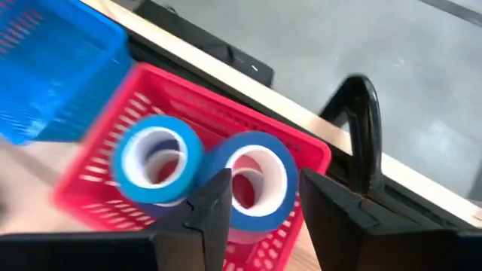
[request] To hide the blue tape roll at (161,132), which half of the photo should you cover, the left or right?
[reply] left
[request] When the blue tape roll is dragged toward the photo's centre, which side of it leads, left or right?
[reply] right
